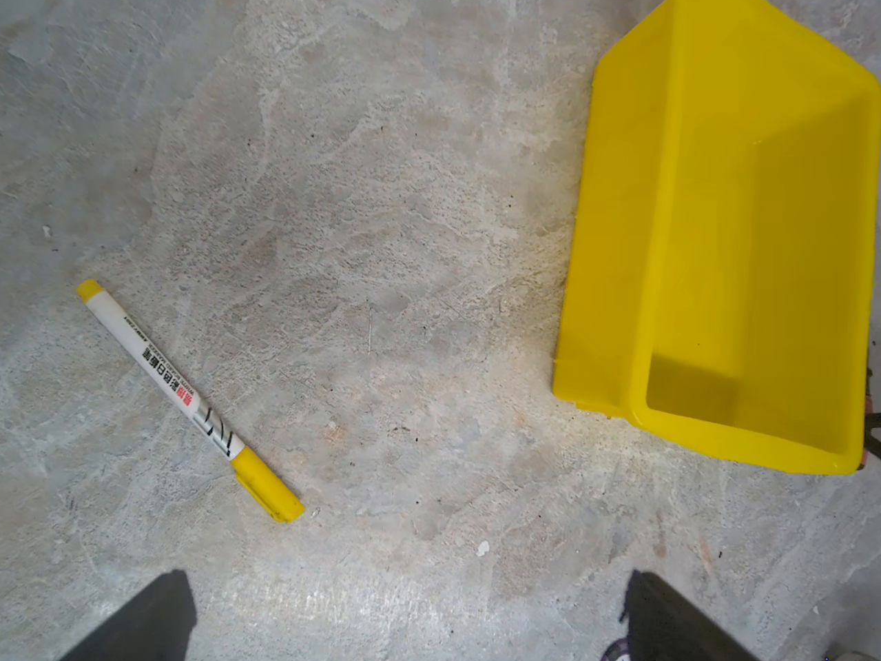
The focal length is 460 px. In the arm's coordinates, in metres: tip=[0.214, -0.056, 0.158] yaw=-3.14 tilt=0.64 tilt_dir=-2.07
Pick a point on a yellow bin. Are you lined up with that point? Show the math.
Yellow bin: at (716, 303)
Spot straight below the gripper: (304, 456)
Gap right in the picture: about 0.294 m
Gap up in the picture: about 0.086 m
Picture right, in the arm's axes = (cos(yaw), sin(yaw)) = (cos(-3.14), sin(-3.14)) = (-1.000, -0.002)
Picture up, in the arm's axes = (-sin(yaw), cos(yaw)) = (0.002, -1.000)
Move = gap right * picture right + gap up * picture up = 0.294 * (-1.000, -0.002) + 0.086 * (0.002, -1.000) = (-0.294, -0.087) m
New position = tip + move = (0.214, -0.056) + (-0.294, -0.087) = (-0.080, -0.143) m
Distance to move = sqrt((-0.294)^2 + (-0.087)^2) = 0.307 m
Lined up (within 0.02 m)? 0.307 >= 0.02, so no
